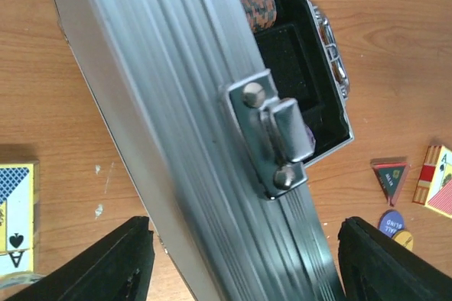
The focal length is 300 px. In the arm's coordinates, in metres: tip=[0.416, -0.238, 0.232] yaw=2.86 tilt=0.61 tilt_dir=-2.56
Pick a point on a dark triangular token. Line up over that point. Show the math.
Dark triangular token: pixel (391, 174)
Spot straight below the gripper: (246, 235)
Offset right in the picture ≈ 0.312 m
Offset up in the picture ≈ -0.026 m (measured parallel to the ground, though from here the point appears above the landing spot)
Picture right, in the arm's axes = (cos(yaw), sin(yaw)) = (cos(2.86), sin(2.86)) = (-0.961, 0.278)
Picture up, in the arm's axes = (-sin(yaw), cos(yaw)) = (-0.278, -0.961)
Move = offset right * picture right + offset up * picture up = 0.312 * (-0.961, 0.278) + (-0.026) * (-0.278, -0.961) = (-0.293, 0.112) m
New position = tip + move = (0.416, -0.238) + (-0.293, 0.112) = (0.123, -0.126) m
Distance to move = sqrt((-0.293)^2 + 0.112^2) = 0.314 m
Lined up to begin with (within 0.02 m)? 0.314 >= 0.02, so no
